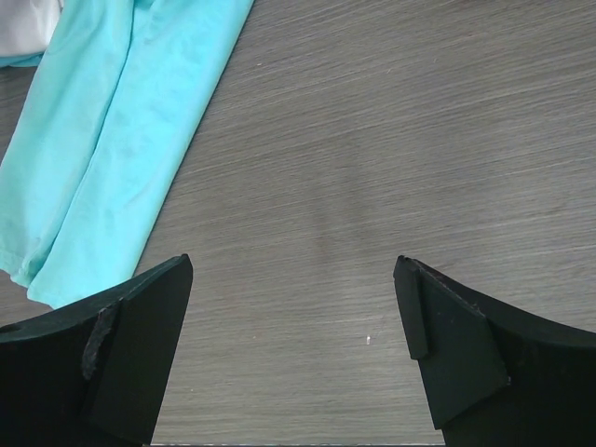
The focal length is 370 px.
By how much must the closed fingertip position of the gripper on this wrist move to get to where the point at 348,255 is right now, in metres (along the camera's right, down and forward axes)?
(0.047, 0.012, 0.182)

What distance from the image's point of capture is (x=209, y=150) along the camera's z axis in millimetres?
369

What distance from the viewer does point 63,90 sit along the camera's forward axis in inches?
15.86

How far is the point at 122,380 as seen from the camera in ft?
0.304

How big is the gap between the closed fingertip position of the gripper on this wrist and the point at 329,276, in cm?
19.2

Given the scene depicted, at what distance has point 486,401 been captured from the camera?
0.079 m

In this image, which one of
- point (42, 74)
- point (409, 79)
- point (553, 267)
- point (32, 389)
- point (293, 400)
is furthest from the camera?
point (42, 74)

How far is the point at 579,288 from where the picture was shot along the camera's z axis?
28.3 centimetres

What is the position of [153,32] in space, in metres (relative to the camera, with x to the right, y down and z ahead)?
(-0.155, -0.202, 0.382)

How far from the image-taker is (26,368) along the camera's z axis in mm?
60

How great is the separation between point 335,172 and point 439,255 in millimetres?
116

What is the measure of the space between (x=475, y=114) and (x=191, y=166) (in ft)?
0.887

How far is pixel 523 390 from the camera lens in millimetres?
66

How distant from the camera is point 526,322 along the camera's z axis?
0.080 m

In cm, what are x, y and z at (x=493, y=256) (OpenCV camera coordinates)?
(16.0, 2.8, 30.0)

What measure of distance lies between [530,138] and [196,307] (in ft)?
1.116

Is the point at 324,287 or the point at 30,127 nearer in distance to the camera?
the point at 324,287

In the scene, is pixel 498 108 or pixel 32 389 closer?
pixel 32 389

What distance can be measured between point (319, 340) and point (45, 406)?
0.952ft

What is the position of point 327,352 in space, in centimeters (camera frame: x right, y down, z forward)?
(2.6, 12.0, 33.7)

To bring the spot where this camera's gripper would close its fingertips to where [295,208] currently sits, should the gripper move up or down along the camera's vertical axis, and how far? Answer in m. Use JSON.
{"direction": "up", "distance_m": 0.032}

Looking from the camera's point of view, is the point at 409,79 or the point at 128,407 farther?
the point at 409,79

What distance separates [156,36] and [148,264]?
24.1cm

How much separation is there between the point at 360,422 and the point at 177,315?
0.864 feet

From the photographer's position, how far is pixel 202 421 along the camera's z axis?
1.217 ft

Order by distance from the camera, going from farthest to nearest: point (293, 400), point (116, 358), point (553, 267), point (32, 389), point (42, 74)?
point (42, 74) → point (293, 400) → point (553, 267) → point (116, 358) → point (32, 389)

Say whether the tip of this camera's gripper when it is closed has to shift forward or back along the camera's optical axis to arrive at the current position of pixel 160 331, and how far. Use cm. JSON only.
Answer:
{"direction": "back", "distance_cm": 3.2}
